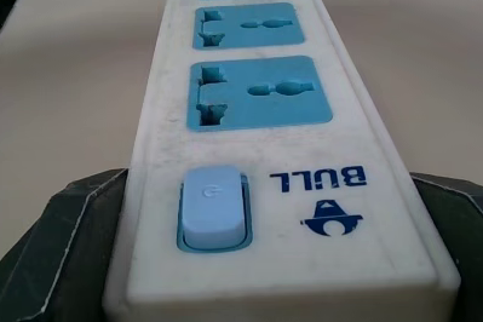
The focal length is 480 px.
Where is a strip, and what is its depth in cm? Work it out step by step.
Position in the image: (266, 167)
Edges: (133, 154), (420, 198)
Span in pixels = √((420 - 133)² + (198 - 154)²) = 290 px
Actual span ≈ 5.8 cm
Distance = focal length · actual span / span in pixels = 480 · 5.8 / 290 = 9.6 cm
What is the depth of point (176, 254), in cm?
7.8
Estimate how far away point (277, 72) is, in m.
0.130
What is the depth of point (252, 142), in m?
0.102
